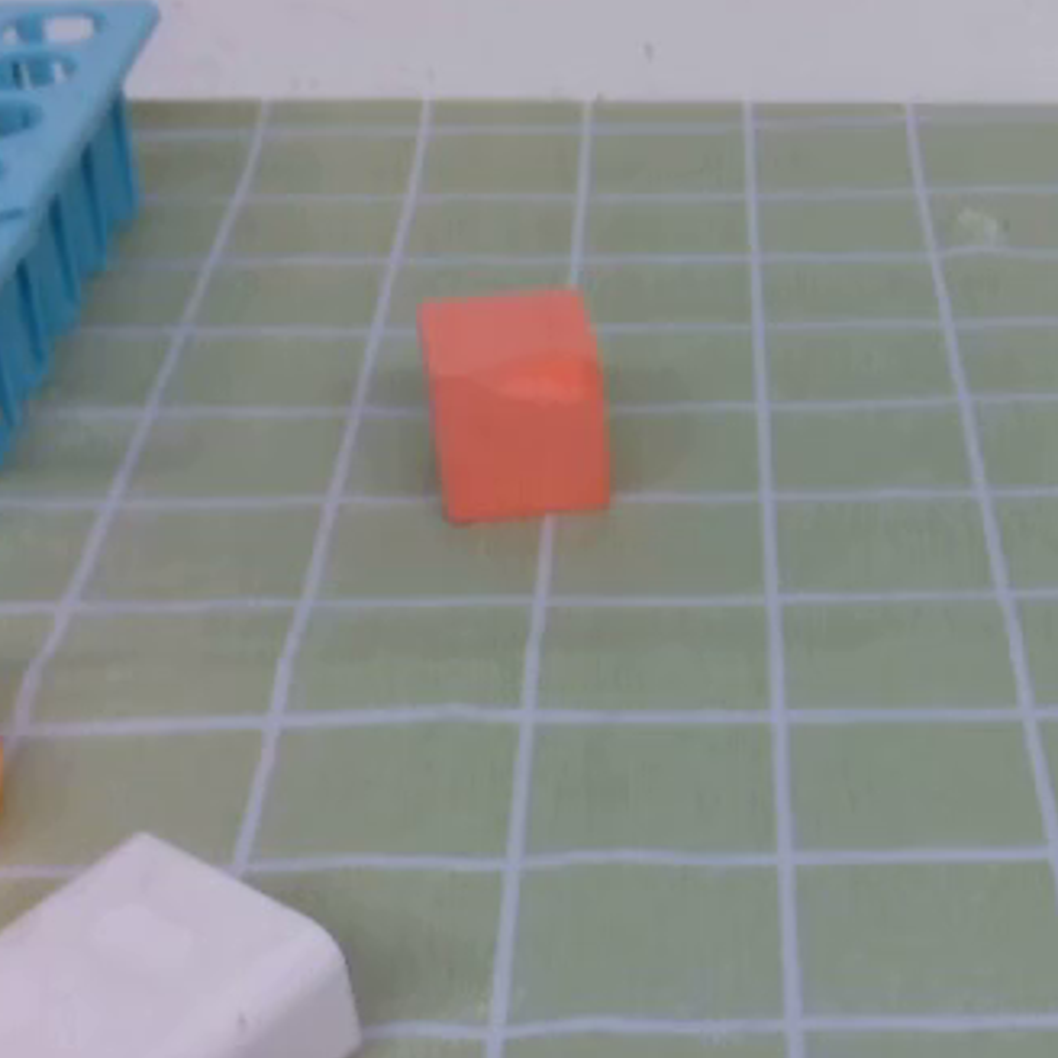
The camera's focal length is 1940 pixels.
How wide should I open the fingers to get around the orange cube at column 514, row 382 in cm? A rough figure will do. Number only. 4
How far into the scene is the orange cube at column 514, row 382, counting from the camera in cm? A rough figure will do. Number only. 42
The white charger at column 114, row 1049 — depth in cm? A rough figure will do. Number only. 28
